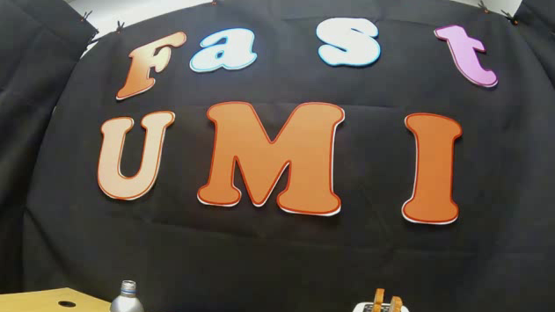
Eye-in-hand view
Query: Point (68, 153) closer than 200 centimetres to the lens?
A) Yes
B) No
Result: A
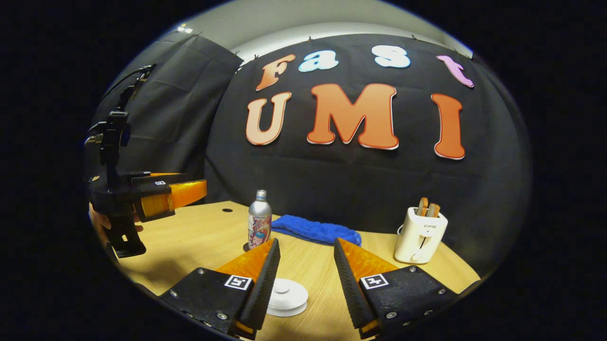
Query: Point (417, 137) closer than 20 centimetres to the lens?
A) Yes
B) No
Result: B
